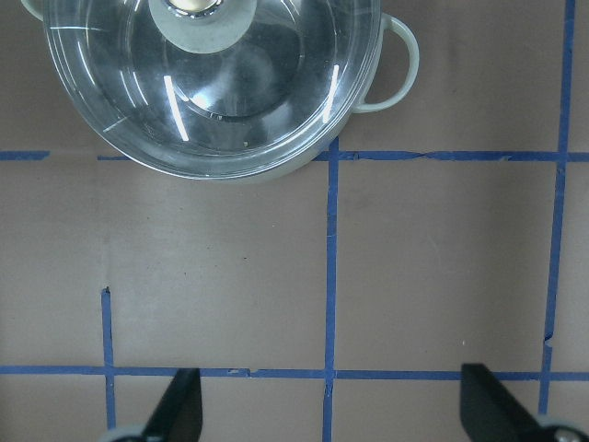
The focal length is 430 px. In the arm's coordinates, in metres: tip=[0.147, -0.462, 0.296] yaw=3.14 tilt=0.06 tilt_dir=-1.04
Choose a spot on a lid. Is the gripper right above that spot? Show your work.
Lid: at (213, 83)
Where the gripper would land: (317, 263)
Gap right in the image ~ -0.098 m
Gap up in the image ~ 0.182 m
Image right, in the arm's axes = (cos(yaw), sin(yaw)) = (cos(3.14), sin(3.14)) = (-1.000, 0.002)
Image up, in the arm's axes = (-sin(yaw), cos(yaw)) = (-0.002, -1.000)
Move = gap right * image right + gap up * image up = -0.098 * (-1.000, 0.002) + 0.182 * (-0.002, -1.000) = (0.098, -0.182) m
New position = tip + move = (0.147, -0.462) + (0.098, -0.182) = (0.245, -0.644) m
Distance to move = sqrt(0.098**2 + (-0.182)**2) = 0.207 m
Lined up (within 0.02 m)? 0.207 >= 0.02, so no
